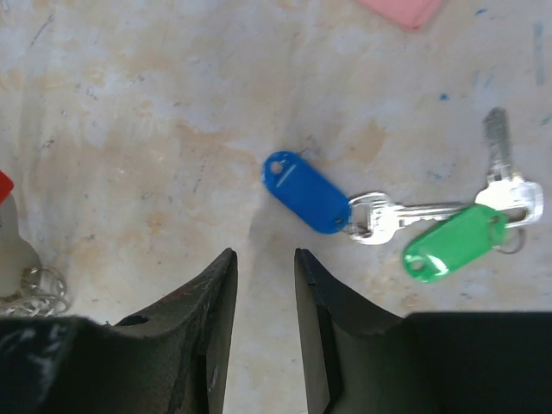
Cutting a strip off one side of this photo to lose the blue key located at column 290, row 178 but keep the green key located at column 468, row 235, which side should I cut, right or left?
left
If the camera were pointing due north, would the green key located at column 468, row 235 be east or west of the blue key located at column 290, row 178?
east
